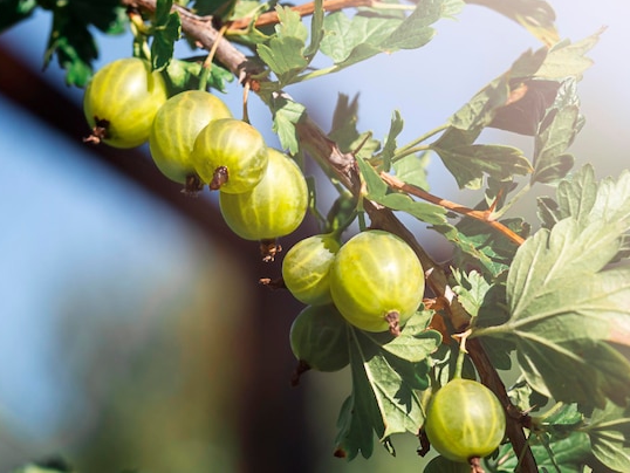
Along the viewing direction, how far away is the green leaf at column 525, row 89? Tell me briefly.

8.2 inches.

What's the distance to the gooseberry at column 376, row 281 from the camera position? Tell me briefly.

Roughly 7.4 inches.

How far does the sunlit leaf at column 379, row 396 lie from the point of view of this shot? Answer in a sentence.

It's roughly 7.8 inches from the lens.

If I'm looking through this camera, how far away is the surface at column 382, row 310? Tell me briefly.

About 7.5 inches from the camera.

